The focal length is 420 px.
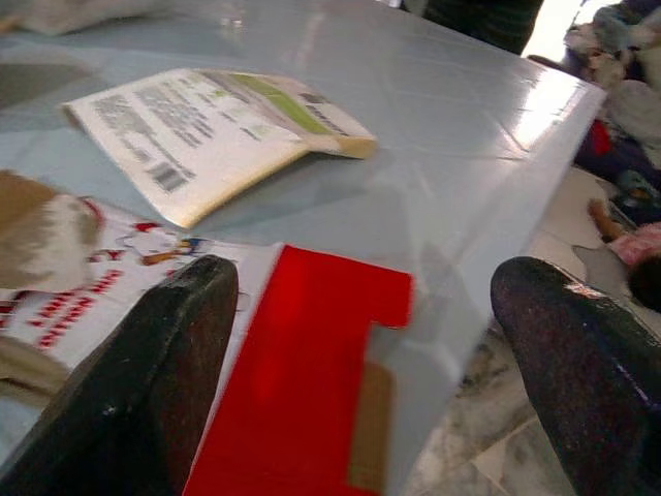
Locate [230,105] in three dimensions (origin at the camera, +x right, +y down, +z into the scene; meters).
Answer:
(-0.054, -0.074, 0.231)

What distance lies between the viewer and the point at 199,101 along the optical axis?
0.23m

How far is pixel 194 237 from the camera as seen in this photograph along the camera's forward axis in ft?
0.58

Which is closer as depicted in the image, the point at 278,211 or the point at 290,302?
the point at 290,302

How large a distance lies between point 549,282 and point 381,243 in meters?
0.13

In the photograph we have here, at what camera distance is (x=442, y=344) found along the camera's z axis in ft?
0.56

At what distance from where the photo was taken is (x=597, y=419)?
6.6cm

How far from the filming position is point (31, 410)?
11.2cm

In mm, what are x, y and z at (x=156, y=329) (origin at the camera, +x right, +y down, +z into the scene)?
(-27, 14, 66)

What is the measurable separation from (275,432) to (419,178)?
19.3cm

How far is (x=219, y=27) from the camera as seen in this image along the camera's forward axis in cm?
39.8

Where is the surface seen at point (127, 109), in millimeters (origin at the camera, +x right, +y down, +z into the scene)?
(-107, -69, 223)

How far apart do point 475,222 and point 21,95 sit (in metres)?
0.26

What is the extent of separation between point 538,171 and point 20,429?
0.35 meters

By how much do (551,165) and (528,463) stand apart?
0.82 m

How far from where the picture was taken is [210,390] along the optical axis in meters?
0.08

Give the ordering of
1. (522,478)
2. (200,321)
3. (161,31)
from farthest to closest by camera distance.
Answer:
(522,478) > (161,31) > (200,321)

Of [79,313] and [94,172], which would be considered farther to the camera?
[94,172]

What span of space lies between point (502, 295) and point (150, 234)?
138 mm

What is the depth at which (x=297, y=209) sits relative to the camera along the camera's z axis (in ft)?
0.69

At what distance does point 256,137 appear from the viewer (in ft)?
0.70

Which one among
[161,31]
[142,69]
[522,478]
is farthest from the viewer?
[522,478]

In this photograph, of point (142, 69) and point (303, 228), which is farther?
point (142, 69)
